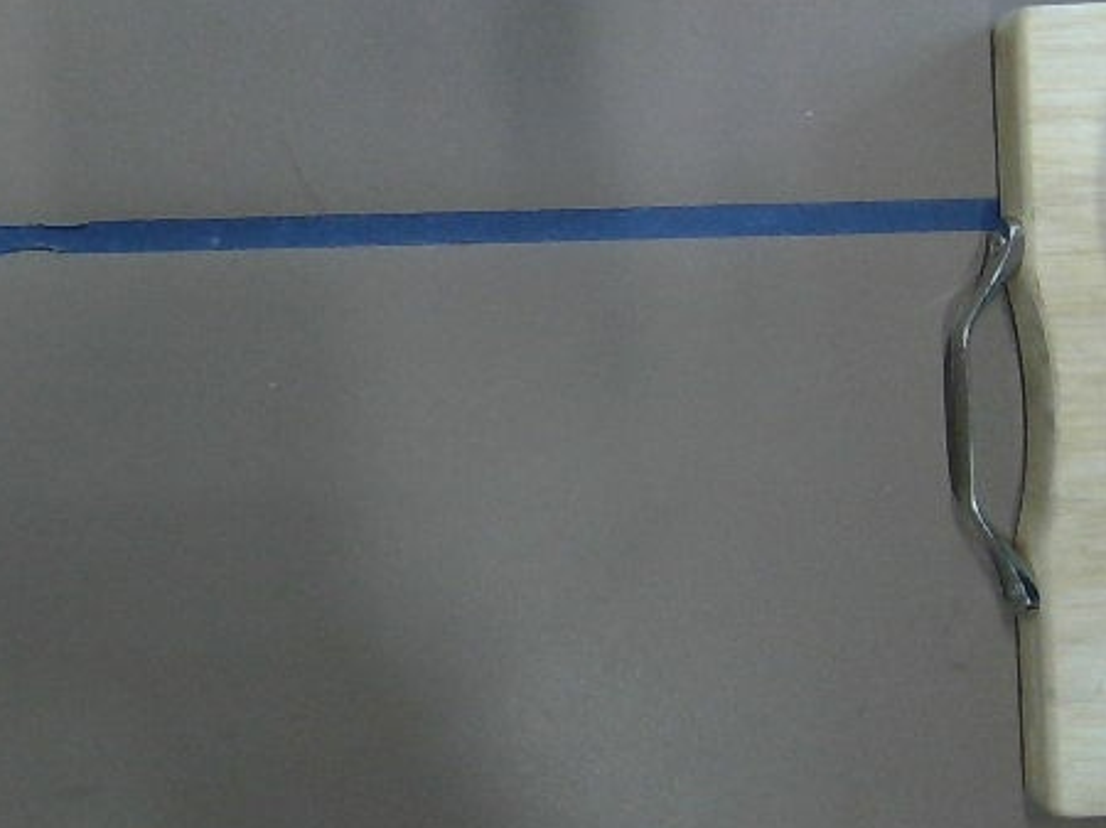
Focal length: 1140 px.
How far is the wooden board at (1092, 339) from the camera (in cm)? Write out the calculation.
Real size: about 23.8 cm
Edge pixels: (1092, 6), (1092, 814)
Size in the image = 814 - 6 = 808 px
Depth = focal length * real size / size in the image = 1140 * 23.8 / 808 = 33.6 cm
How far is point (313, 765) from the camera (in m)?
0.351
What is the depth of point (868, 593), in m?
0.349
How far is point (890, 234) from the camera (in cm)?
34.9
